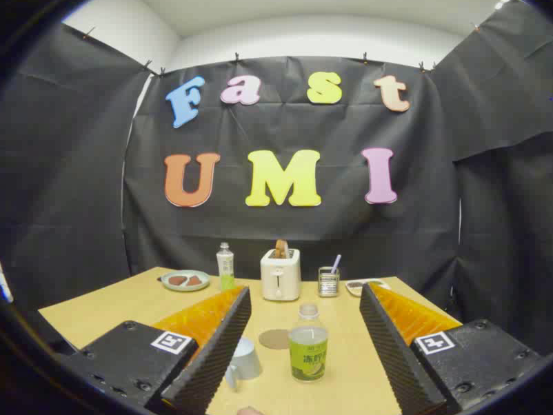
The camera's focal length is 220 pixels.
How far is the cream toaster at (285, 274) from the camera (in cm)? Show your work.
Actual span ~ 12.8 cm
Edges: (260, 274), (300, 274)
Span in pixels = 300 - 260 = 40 px
Depth = focal length * actual span / span in pixels = 220 * 12.8 / 40 = 70.4 cm
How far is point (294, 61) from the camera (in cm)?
111.3
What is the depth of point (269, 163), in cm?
103.1
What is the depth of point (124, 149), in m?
0.932
